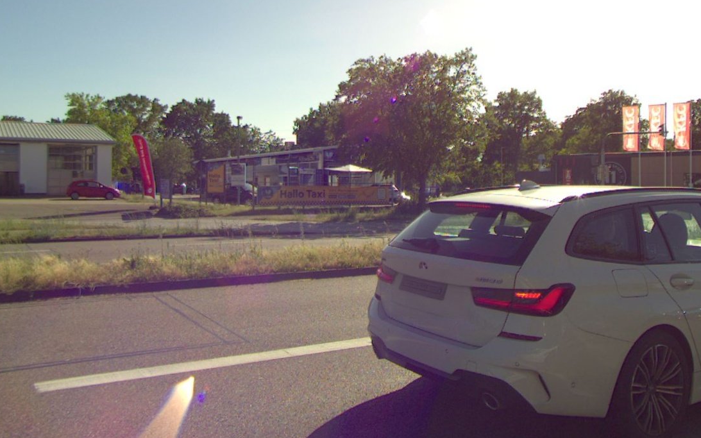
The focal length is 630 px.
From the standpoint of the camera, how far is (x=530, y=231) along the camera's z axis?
356 centimetres

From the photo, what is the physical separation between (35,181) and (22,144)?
9.87ft

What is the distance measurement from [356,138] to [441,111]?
5.83 metres

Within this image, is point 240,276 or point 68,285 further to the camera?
point 240,276

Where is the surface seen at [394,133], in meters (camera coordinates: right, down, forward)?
(2.10, -3.96, 30.22)

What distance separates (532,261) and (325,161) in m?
42.9

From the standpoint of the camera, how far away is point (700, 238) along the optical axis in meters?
4.31

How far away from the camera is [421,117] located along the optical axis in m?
35.6

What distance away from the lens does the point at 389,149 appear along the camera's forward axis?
105 feet

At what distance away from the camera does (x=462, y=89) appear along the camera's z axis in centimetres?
3513

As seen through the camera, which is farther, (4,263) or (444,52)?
(444,52)

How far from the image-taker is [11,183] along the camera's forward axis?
54337 millimetres

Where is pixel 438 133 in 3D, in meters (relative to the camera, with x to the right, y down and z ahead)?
(4.34, -4.12, 31.25)

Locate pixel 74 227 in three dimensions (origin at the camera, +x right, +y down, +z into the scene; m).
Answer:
(-9.04, 0.26, 20.57)

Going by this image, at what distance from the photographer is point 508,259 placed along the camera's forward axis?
11.3 feet

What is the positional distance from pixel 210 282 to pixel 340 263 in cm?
220

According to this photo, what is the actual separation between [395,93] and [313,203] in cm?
800

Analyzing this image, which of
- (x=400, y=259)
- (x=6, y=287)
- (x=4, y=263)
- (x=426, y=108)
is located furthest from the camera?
(x=426, y=108)

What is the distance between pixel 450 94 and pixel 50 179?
3660 cm

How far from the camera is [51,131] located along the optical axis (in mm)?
53015

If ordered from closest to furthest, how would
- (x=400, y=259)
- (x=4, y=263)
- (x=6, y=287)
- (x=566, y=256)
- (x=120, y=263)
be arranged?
(x=566, y=256) < (x=400, y=259) < (x=6, y=287) < (x=4, y=263) < (x=120, y=263)

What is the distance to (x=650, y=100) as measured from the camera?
2243 inches

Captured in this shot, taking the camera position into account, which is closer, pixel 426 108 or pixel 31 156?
pixel 426 108
